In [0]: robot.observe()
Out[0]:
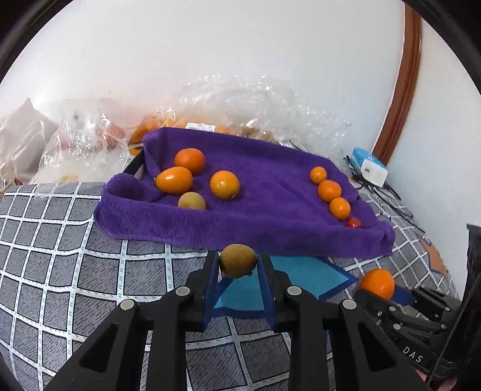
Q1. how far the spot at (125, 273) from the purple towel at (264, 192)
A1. ~19.0 cm

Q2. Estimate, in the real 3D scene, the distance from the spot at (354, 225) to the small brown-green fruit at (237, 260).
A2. ~18.6 cm

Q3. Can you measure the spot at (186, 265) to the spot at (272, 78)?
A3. ~44.2 cm

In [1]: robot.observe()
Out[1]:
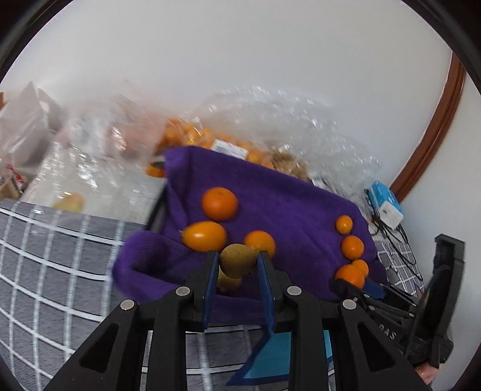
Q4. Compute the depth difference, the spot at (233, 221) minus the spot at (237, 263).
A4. ~11.0 cm

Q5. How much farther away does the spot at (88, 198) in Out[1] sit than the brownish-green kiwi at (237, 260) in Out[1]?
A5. ~5.0 cm

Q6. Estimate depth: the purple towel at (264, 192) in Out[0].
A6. ~24.5 cm

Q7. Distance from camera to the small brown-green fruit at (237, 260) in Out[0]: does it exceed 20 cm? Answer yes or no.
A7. no

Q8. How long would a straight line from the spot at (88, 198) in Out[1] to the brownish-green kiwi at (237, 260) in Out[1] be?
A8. ~18.7 cm

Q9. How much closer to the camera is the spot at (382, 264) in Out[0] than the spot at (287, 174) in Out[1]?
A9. 12.1 cm

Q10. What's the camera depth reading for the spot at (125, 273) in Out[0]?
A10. ~12.5 cm

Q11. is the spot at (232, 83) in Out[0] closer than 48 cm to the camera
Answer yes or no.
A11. yes

